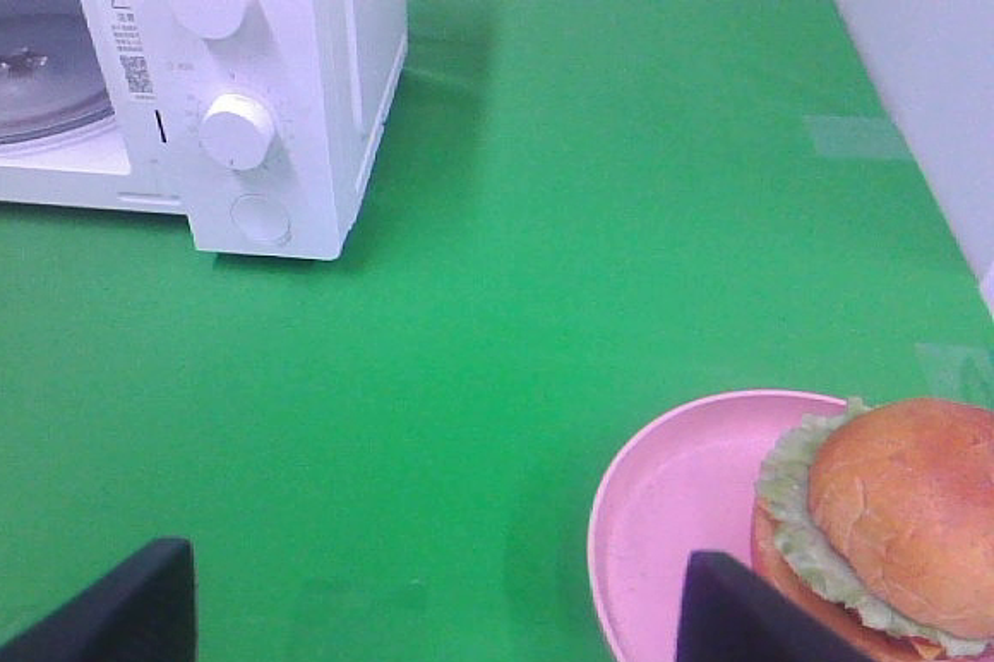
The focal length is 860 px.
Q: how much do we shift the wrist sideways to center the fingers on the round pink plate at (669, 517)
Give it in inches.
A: 4.5 in to the right
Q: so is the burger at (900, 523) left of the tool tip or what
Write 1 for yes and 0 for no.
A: 0
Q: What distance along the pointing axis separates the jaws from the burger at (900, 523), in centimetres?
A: 18.3 cm
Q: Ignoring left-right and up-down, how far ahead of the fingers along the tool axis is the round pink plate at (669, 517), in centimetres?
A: 26.5 cm
